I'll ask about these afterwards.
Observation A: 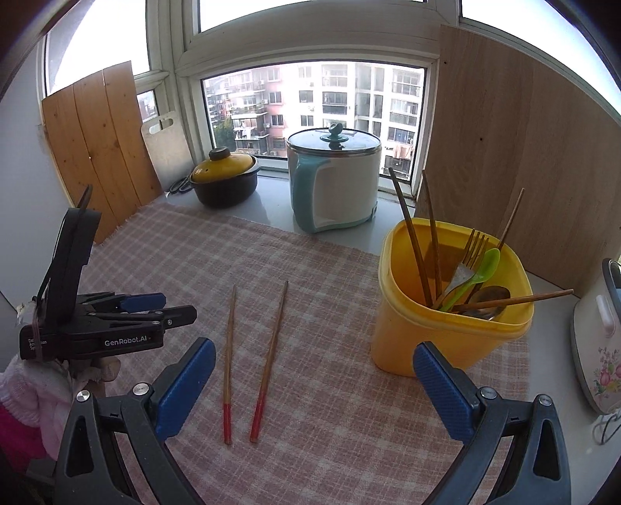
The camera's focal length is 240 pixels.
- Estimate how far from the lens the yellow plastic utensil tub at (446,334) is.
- 150 mm
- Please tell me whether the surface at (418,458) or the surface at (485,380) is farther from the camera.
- The surface at (485,380)
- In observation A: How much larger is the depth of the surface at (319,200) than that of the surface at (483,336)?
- 234 mm
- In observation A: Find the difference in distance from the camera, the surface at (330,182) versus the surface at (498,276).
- 158 mm
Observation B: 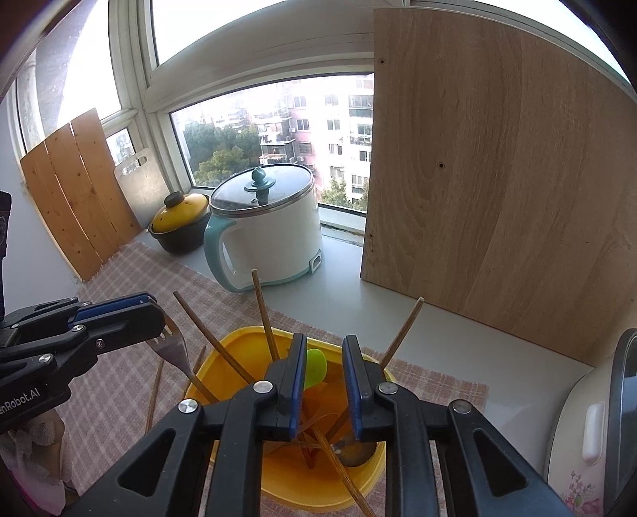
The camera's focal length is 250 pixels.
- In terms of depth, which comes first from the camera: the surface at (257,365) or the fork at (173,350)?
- The fork at (173,350)
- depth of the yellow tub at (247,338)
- 190 mm
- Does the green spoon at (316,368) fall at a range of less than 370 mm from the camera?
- Yes
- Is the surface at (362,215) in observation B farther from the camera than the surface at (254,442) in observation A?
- Yes
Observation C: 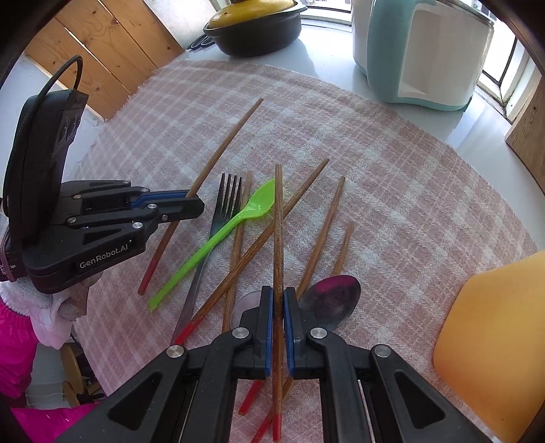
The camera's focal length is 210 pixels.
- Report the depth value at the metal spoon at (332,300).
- 122 mm
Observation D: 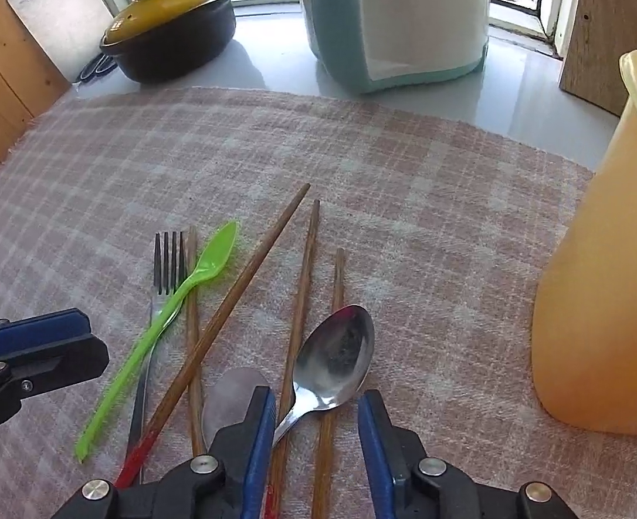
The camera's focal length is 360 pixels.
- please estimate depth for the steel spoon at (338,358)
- 155 mm
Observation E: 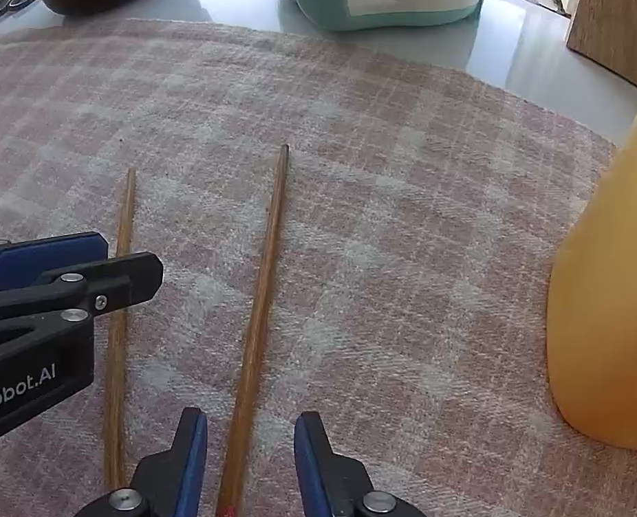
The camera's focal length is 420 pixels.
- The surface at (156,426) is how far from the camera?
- 139 mm
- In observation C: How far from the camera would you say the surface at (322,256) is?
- 153 mm
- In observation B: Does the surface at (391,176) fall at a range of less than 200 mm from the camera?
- No
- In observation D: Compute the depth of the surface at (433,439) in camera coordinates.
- 145 mm
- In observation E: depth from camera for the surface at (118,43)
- 270 mm
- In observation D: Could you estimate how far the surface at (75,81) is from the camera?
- 455 mm
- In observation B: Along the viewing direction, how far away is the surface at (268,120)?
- 439 mm
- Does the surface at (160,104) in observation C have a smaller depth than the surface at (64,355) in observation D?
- No
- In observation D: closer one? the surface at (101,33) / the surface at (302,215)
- The surface at (302,215)
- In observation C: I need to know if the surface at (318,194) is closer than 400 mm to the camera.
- Yes
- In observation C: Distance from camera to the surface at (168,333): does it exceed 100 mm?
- Yes
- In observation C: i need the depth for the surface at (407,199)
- 144 mm
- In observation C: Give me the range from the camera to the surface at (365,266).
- 143 mm
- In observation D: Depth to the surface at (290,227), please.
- 216 mm
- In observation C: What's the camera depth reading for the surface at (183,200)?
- 154 mm
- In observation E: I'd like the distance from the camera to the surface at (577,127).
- 221 mm
